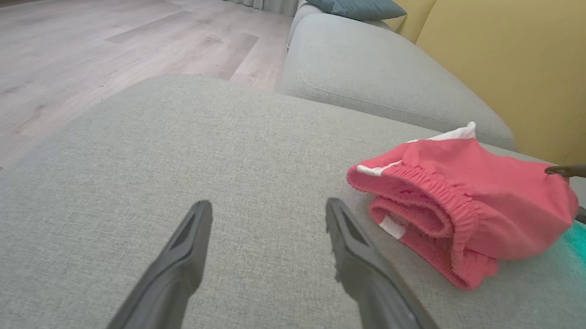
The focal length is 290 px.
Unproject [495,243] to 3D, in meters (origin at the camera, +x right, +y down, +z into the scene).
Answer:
(0.137, 0.053, 0.201)

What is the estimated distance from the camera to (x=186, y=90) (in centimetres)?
39.9

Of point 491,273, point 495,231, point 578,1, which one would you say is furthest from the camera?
point 578,1

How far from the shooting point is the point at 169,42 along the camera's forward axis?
171.1cm

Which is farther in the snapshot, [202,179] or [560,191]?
[560,191]

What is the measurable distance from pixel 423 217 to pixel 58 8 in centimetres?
246.9

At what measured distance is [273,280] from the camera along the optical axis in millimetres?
189

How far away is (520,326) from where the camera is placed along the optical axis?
20.8 cm

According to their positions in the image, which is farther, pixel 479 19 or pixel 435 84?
pixel 479 19

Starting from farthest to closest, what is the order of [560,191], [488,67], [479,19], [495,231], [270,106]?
[479,19] → [488,67] → [270,106] → [560,191] → [495,231]

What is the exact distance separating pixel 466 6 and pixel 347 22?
17.78 inches

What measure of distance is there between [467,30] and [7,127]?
61.88 inches

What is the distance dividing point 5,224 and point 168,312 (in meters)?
0.206

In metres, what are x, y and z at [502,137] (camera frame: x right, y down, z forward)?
(0.481, -0.062, 0.701)

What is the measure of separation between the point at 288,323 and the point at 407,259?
111 millimetres

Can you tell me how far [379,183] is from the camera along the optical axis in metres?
0.225

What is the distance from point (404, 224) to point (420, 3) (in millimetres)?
1752

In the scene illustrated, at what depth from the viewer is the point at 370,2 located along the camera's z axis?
63.52 inches

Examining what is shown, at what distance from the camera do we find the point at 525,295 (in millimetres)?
229

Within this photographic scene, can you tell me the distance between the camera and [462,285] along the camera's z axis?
0.707 ft

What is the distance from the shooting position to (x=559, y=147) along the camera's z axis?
0.666m

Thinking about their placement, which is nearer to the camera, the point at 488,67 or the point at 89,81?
the point at 488,67

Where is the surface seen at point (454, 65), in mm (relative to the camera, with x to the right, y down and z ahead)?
(599, -369, 1142)
